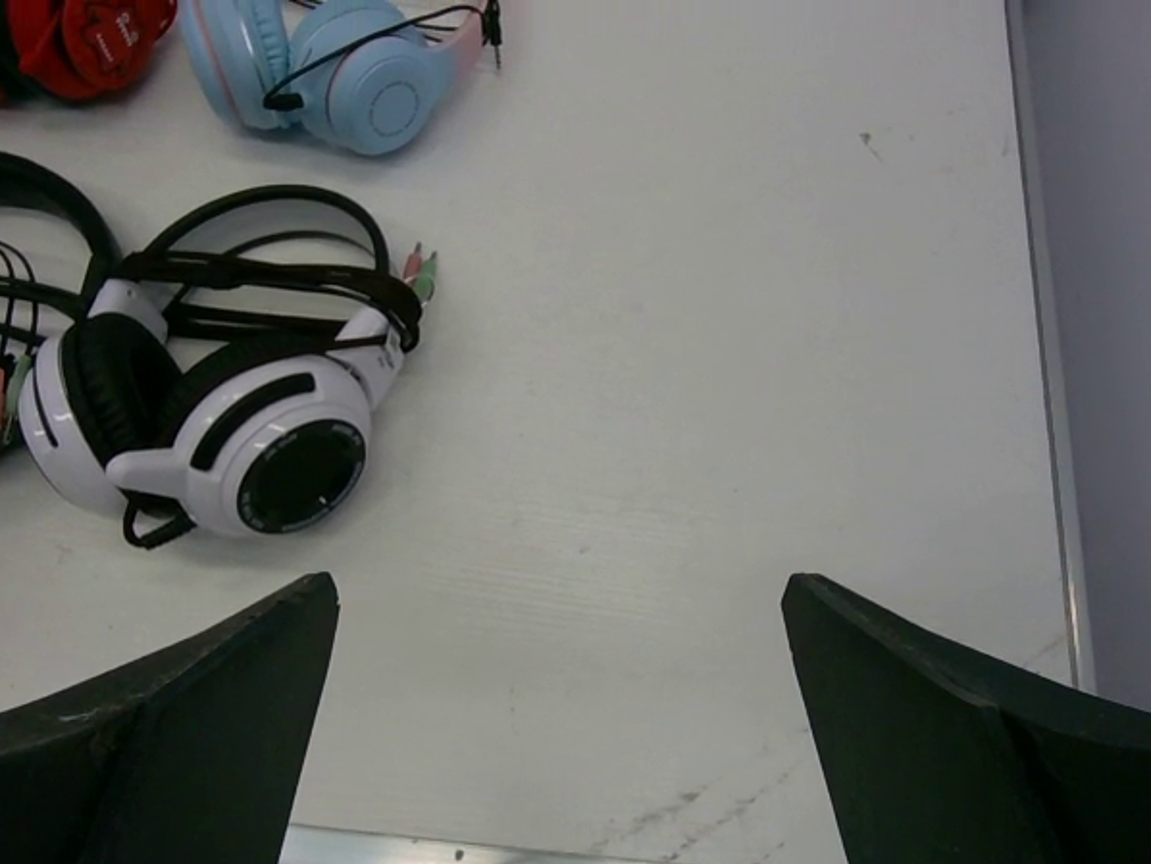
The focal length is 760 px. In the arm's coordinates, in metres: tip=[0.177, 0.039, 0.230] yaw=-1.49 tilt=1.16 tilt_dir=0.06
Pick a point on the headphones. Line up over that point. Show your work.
Headphones: pixel (362, 76)
Going straight down, the gripper lands at: (540, 668)
Error right in the picture ≈ -0.098 m
Error up in the picture ≈ 0.305 m
Picture right, in the arm's axes = (cos(yaw), sin(yaw)) = (cos(-1.49), sin(-1.49)) = (0.081, -0.997)
Picture up, in the arm's axes = (-sin(yaw), cos(yaw)) = (0.997, 0.081)
Move = error right · picture right + error up · picture up = -0.098 · (0.081, -0.997) + 0.305 · (0.997, 0.081) = (0.296, 0.122) m
Target = tip + move = (0.177, 0.039) + (0.296, 0.122) = (0.473, 0.161) m
Distance to move = √(0.296² + 0.122²) = 0.320 m
Lined up before moving (within 0.02 m)? 0.320 ≥ 0.02, so no
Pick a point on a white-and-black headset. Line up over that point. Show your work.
White-and-black headset: pixel (247, 443)
Going straight down, the gripper lands at: (540, 668)
Error right in the picture ≈ -0.124 m
Error up in the picture ≈ 0.086 m
Picture right, in the arm's axes = (cos(yaw), sin(yaw)) = (cos(-1.49), sin(-1.49)) = (0.081, -0.997)
Picture up, in the arm's axes = (-sin(yaw), cos(yaw)) = (0.997, 0.081)
Move = error right · picture right + error up · picture up = -0.124 · (0.081, -0.997) + 0.086 · (0.997, 0.081) = (0.076, 0.131) m
Target = tip + move = (0.177, 0.039) + (0.076, 0.131) = (0.253, 0.170) m
Distance to move = √(0.076² + 0.131²) = 0.151 m
Lined up before moving (within 0.02 m)? 0.151 ≥ 0.02, so no
